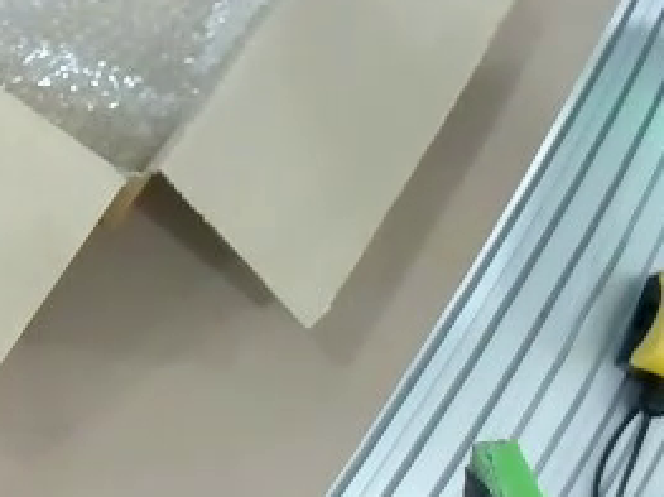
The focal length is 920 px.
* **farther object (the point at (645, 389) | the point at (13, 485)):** the point at (645, 389)
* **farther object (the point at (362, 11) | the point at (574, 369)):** the point at (574, 369)
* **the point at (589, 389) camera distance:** 68.1 cm
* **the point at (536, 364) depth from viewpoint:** 66.8 cm
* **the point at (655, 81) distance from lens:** 75.3 cm
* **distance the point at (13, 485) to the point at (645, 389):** 49.0 cm
